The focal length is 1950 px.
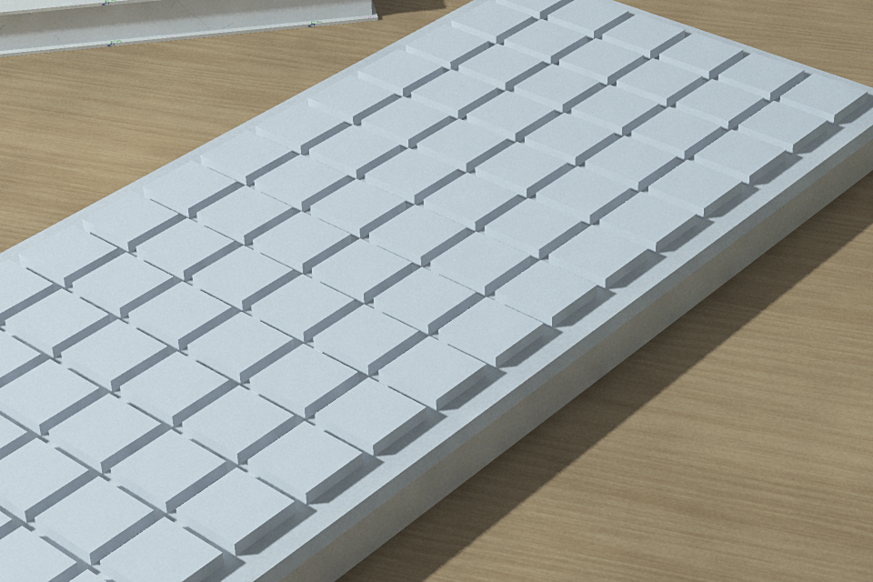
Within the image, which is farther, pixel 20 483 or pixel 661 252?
pixel 661 252

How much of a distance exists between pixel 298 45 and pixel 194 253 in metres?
0.139

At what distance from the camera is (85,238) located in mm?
453

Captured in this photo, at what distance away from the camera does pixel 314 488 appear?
0.377m

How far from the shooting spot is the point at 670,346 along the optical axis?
441mm

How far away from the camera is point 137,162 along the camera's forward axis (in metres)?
0.516

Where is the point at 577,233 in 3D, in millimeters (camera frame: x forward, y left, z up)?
(454, -33, 13)

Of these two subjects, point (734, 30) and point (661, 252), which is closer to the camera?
point (661, 252)

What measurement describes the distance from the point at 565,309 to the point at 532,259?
25 millimetres

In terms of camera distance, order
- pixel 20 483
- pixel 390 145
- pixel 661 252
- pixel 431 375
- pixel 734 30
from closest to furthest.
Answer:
pixel 20 483
pixel 431 375
pixel 661 252
pixel 390 145
pixel 734 30

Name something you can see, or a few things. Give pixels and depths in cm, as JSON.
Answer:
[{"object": "keyboard", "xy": [387, 285], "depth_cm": 43.7}]

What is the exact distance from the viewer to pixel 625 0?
58.8 cm

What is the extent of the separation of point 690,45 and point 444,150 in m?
0.085

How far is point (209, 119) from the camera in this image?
1.751 feet

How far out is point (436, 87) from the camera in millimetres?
509

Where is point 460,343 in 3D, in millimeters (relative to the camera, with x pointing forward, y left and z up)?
(416, -5, -11)

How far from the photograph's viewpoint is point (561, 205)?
460 mm

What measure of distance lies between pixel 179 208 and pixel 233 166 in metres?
0.020
